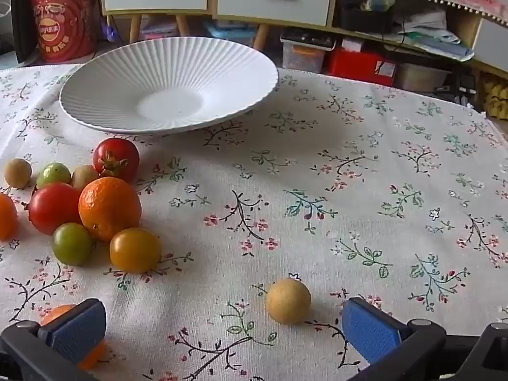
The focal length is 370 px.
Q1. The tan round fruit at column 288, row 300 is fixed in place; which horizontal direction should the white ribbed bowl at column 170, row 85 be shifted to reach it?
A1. Right.

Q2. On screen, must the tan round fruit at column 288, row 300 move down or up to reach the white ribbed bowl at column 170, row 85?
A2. Up.

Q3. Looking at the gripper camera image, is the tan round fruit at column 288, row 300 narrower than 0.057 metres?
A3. Yes.

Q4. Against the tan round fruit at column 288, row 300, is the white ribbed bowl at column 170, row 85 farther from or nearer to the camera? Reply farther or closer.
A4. Farther.

